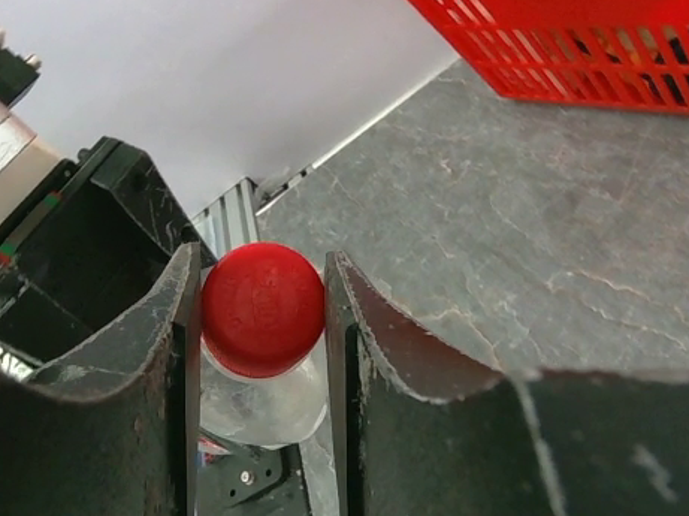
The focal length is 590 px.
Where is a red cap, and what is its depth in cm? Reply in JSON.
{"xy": [263, 293], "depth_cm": 13.8}
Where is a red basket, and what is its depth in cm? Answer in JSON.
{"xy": [571, 6], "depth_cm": 38.3}
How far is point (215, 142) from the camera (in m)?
0.757
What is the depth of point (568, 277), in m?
0.420
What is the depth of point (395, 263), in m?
0.536
